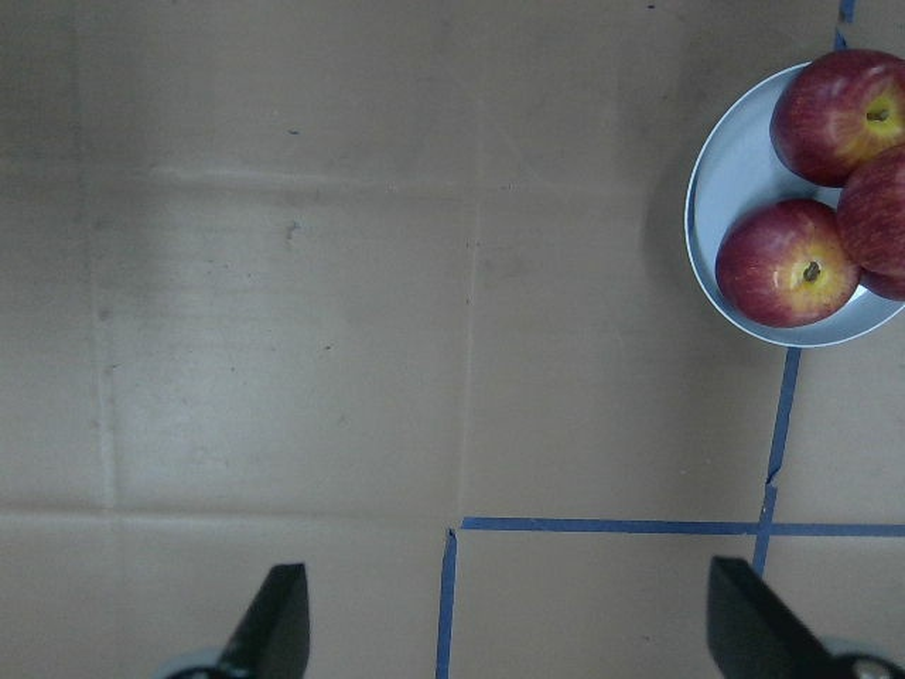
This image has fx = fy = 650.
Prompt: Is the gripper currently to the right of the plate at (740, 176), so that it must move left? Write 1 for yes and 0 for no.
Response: 0

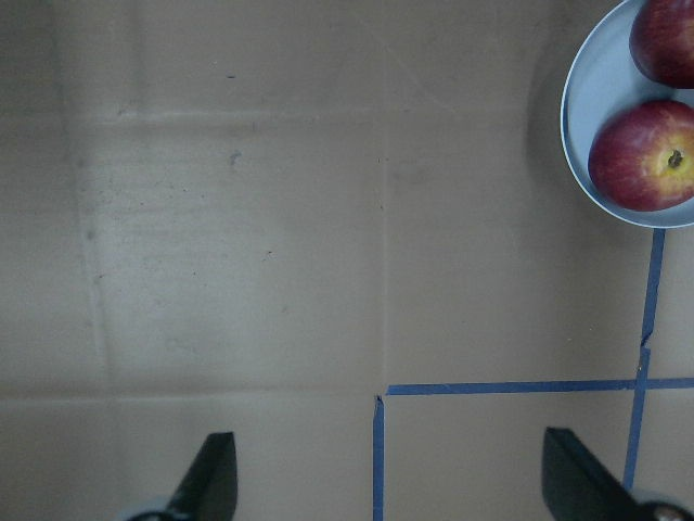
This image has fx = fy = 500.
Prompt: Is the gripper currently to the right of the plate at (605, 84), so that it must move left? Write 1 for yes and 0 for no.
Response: 0

